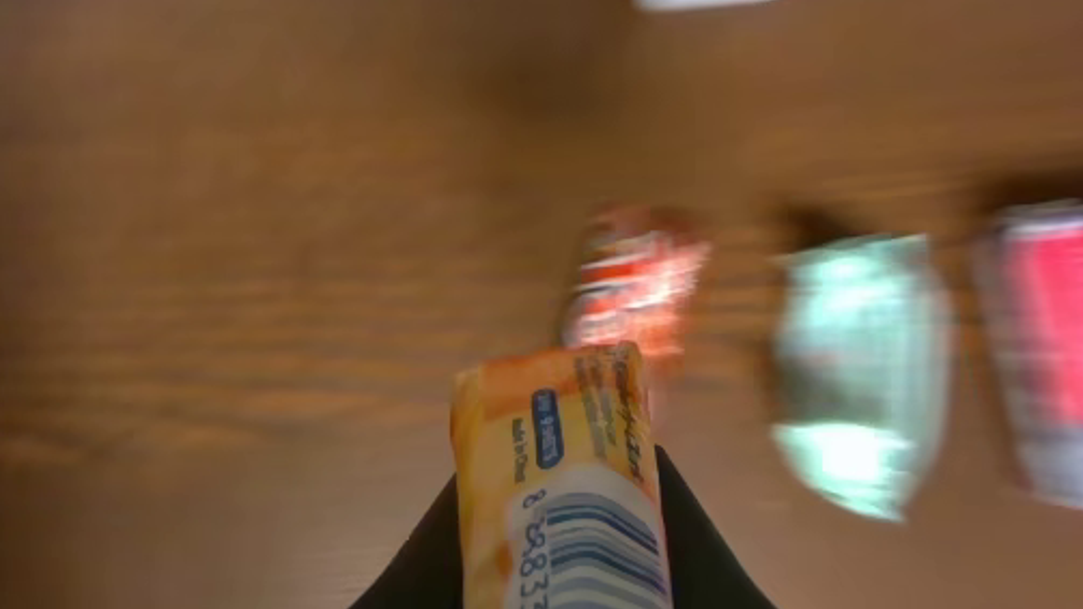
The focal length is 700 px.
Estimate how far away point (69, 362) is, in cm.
30.0
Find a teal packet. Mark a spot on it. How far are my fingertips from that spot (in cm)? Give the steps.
Where the fingertips would meet: pixel (546, 488), depth: about 9.5 cm
Teal packet: pixel (864, 328), depth: about 27.7 cm
Forward = object depth - fingertip depth = 27.7 - 9.5 = 18.2 cm
Right of the fingertips: about 12.4 cm
Down from the fingertips: about 0.1 cm
Distance = sqrt(forward^2 + right^2 + down^2) = sqrt(18.2^2 + 12.4^2 + 0.1^2) = 22.0 cm
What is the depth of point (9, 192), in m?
0.312
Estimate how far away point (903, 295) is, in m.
0.270
